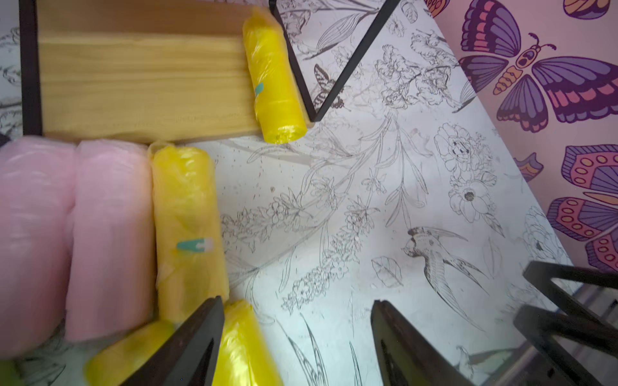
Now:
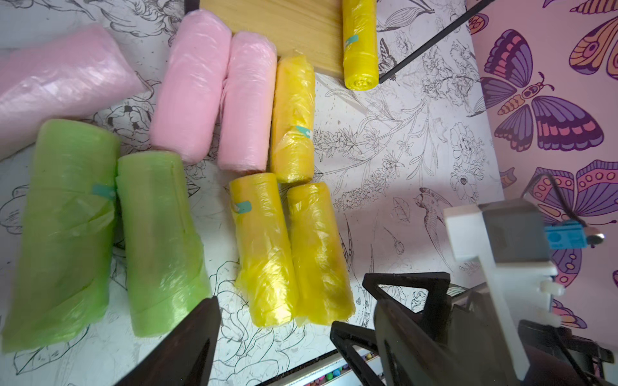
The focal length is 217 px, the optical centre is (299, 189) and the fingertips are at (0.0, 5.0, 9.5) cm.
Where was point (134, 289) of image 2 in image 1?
out of view
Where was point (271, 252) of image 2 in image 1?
out of view
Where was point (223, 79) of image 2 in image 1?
[66, 214]
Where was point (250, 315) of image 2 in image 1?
out of view
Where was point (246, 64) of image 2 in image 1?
[90, 186]
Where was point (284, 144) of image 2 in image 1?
[163, 274]
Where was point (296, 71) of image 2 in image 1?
[169, 167]
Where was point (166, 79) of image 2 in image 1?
out of view
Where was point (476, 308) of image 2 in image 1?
out of view
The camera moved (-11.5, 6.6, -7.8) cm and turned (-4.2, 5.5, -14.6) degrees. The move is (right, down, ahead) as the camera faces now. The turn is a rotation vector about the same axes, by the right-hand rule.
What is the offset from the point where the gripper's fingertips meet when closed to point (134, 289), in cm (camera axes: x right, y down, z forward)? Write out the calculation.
Same point in image 1: out of view, so can't triangulate
Estimated depth ≈ 16.3 cm
Right of the camera ≈ -12.4 cm
Down from the camera ≈ 7.0 cm
Offset = (right, down, depth) - fingertips = (-12.4, 7.0, 16.3) - (0.0, 5.0, 9.5) = (-12.4, 2.0, 6.8) cm
Between the fingers? no
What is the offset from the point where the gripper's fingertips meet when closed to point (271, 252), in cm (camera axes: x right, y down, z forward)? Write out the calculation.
Same point in image 1: out of view, so can't triangulate
Estimated depth ≈ 20.9 cm
Right of the camera ≈ -2.6 cm
Down from the camera ≈ 5.7 cm
Offset = (right, down, depth) - fingertips = (-2.6, 5.7, 20.9) - (0.0, 5.0, 9.5) = (-2.6, 0.7, 11.4) cm
Between the fingers? no
